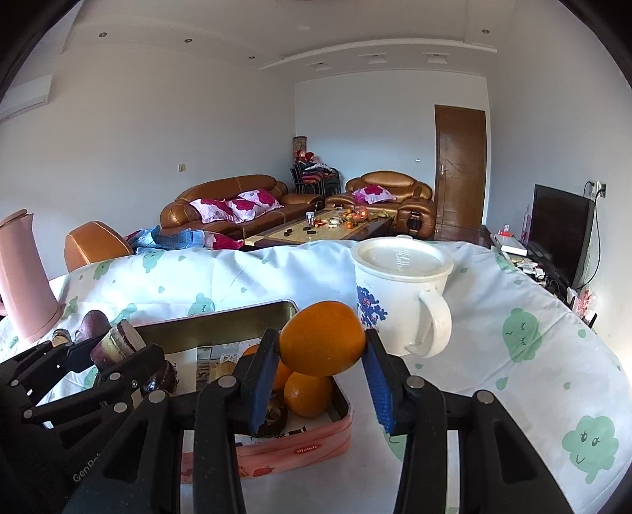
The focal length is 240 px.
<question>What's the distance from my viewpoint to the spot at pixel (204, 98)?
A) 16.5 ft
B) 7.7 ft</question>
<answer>B</answer>
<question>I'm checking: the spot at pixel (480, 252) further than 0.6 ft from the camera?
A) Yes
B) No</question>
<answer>A</answer>
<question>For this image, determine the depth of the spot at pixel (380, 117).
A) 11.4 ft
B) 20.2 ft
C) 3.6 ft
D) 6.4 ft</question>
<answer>A</answer>
